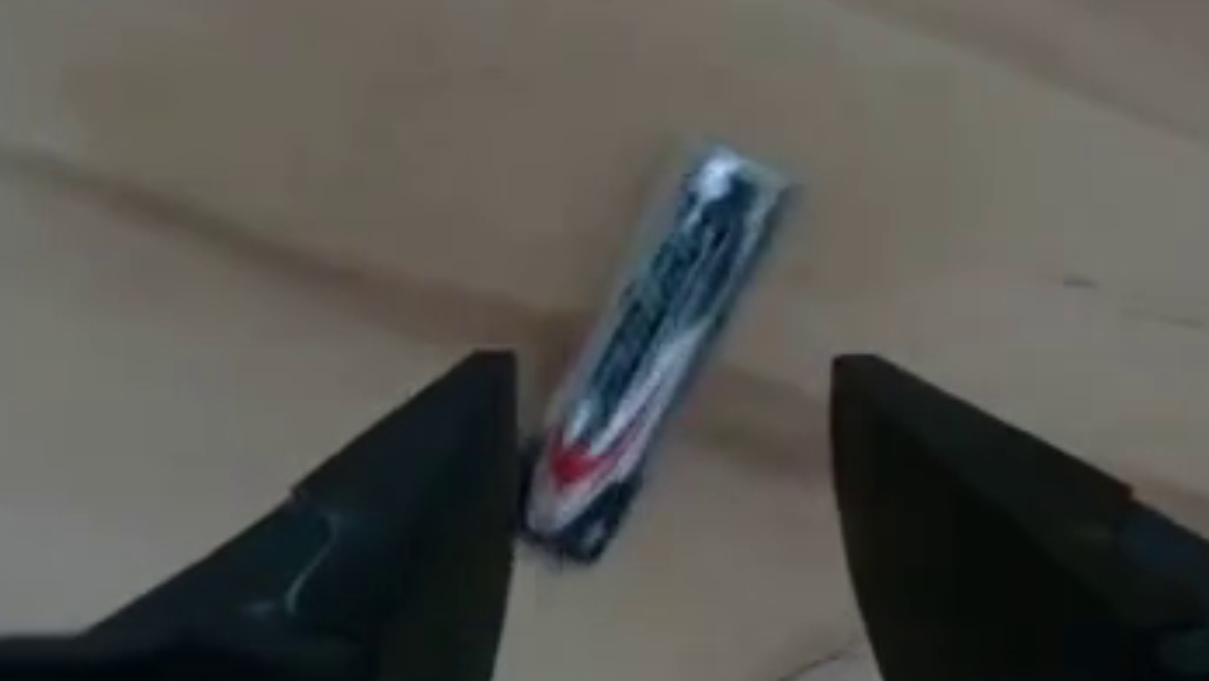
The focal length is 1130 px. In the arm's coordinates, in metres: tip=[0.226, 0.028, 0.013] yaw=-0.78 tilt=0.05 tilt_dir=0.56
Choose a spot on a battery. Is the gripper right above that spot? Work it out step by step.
Battery: pixel (647, 349)
Going straight down, the gripper lands at: (659, 294)
Offset right in the picture ≈ -0.001 m
Offset up in the picture ≈ -0.006 m
Picture right, in the arm's axes = (cos(yaw), sin(yaw)) = (cos(-0.78), sin(-0.78)) = (0.711, -0.703)
Picture up, in the arm's axes = (-sin(yaw), cos(yaw)) = (0.703, 0.711)
Move = offset right × picture right + offset up × picture up = -0.001 × (0.711, -0.703) + (-0.006) × (0.703, 0.711) = (-0.005, -0.004) m
Goal = tip + move = (0.226, 0.028) + (-0.005, -0.004) = (0.221, 0.024) m
Distance to move = √((-0.005)² + (-0.004)²) = 0.006 m
Lined up (within 0.02 m)? 0.006 < 0.02, so yes
